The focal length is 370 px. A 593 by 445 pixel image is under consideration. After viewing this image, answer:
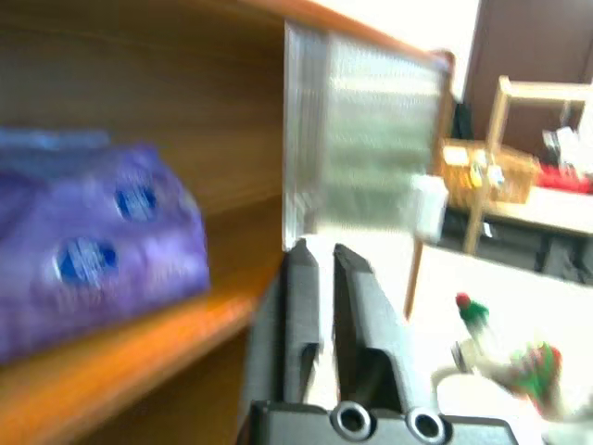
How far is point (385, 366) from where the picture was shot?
0.07 m

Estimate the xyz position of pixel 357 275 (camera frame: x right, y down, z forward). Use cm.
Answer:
(1.4, 1.2, 8.6)

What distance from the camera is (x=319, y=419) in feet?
0.17

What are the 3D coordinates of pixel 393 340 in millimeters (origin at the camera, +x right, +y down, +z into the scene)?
(20, 24, 75)

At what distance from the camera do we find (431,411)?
0.06 m

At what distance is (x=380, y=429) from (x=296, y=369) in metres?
0.02

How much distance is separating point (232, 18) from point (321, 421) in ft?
0.61

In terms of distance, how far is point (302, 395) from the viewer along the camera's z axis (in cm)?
6.8

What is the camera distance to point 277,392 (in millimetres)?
66

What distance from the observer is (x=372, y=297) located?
84mm

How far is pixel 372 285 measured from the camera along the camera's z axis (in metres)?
0.09

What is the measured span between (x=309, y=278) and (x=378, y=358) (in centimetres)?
2.4

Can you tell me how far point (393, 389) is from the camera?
6.7 cm

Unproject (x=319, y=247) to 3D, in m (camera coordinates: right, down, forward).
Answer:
(0.013, 0.013, 0.204)

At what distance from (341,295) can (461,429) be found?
37mm

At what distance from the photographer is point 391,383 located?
6.8 cm

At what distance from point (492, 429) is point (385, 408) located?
0.059 feet
